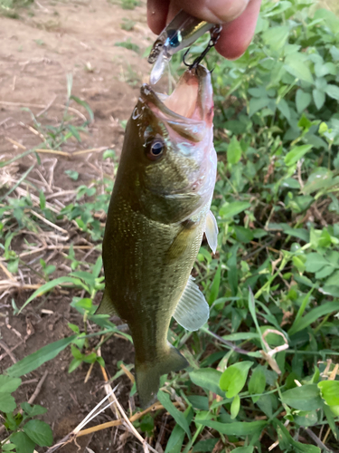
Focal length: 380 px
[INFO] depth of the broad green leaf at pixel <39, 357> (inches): 12.9
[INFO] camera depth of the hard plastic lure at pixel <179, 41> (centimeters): 22.3
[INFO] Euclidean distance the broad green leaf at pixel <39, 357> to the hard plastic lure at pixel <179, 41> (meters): 0.271
